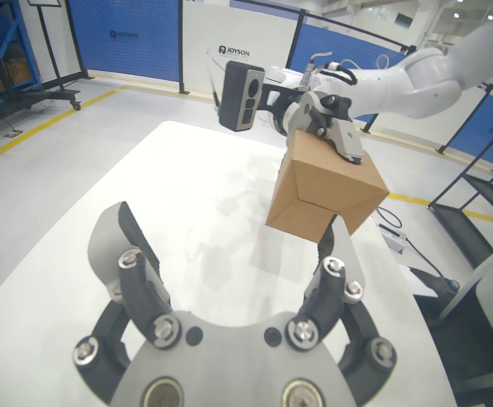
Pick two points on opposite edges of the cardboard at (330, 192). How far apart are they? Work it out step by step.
True size ≈ 8.7 cm
Edge pixels: (314, 241), (342, 157)
Size in pixels = √((342 − 314)² + (241 − 157)²) = 89 px
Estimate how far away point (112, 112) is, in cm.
191.4
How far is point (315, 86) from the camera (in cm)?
27.3
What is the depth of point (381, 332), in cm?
24.5
